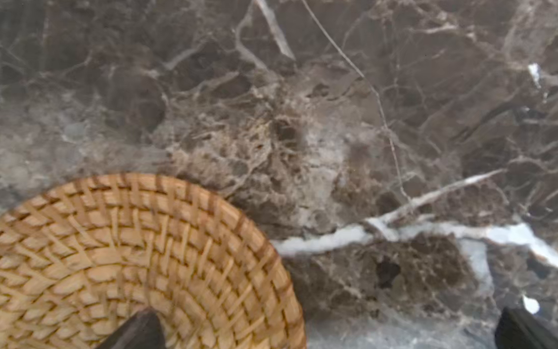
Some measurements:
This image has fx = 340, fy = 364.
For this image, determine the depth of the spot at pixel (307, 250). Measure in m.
0.109
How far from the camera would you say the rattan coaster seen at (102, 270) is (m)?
0.110
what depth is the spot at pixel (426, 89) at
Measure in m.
0.103
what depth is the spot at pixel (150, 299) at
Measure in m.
0.109
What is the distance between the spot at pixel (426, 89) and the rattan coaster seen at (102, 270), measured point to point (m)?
0.110
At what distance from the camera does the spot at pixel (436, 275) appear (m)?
0.106
